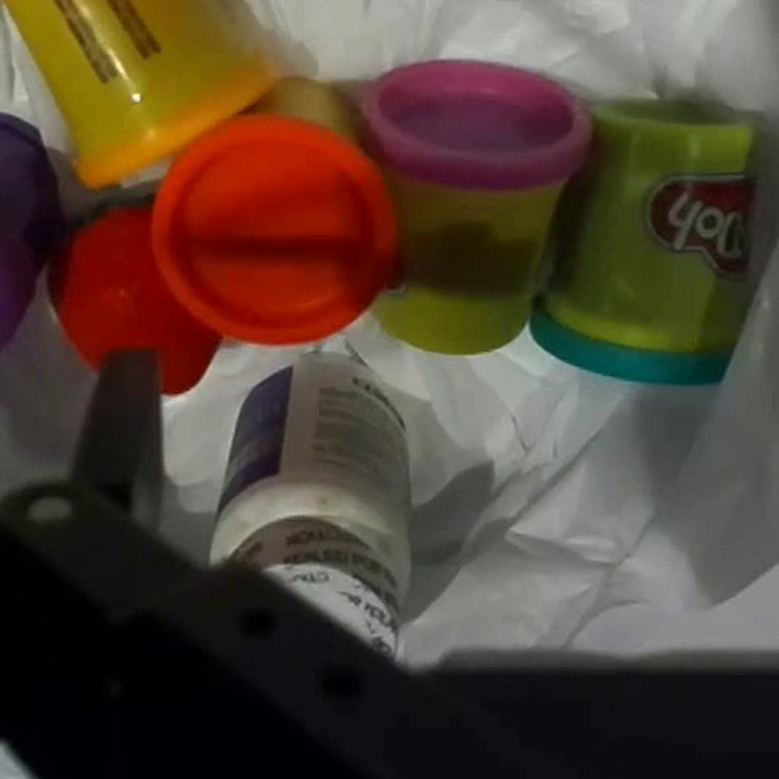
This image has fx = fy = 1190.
Is there a green tub in view? Yes.
Would you mind estimating how wide the orange-lidded tub @ (276, 229) is? Not visible? Then just say 'unknown'. ~5.1 centimetres.
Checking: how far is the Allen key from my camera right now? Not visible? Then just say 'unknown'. unknown
distance camera the leaning pink-lidded tub
Not visible? Then just say 'unknown'. ~25.4 centimetres.
